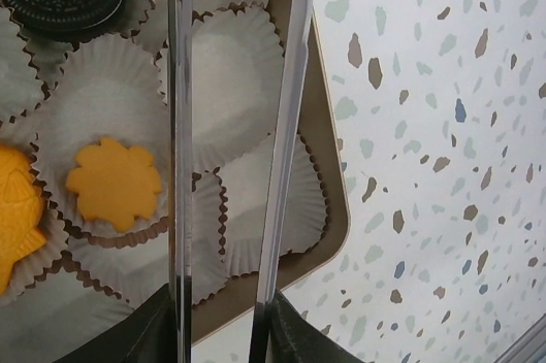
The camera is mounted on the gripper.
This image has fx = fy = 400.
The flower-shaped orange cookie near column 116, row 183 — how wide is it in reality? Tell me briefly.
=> 3.9 centimeters wide.
